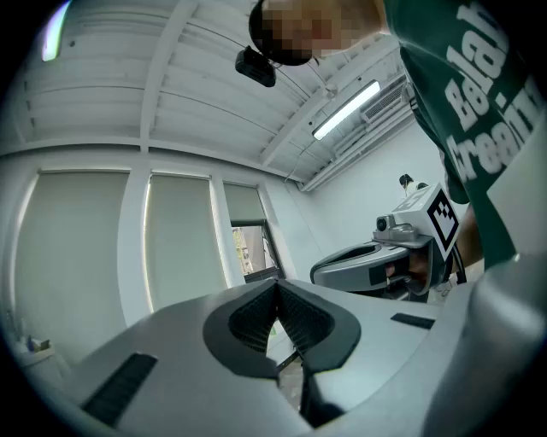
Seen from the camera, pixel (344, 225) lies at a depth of 7.9 ft.
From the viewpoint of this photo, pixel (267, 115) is 4.5 ft away.
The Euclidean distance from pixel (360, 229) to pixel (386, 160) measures 4.6 ft.
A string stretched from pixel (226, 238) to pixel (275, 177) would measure 5.2 ft.
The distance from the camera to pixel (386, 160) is 6.1 ft.
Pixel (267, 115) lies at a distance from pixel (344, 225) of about 7.6 ft.
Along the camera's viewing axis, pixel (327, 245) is 7.8 ft out.
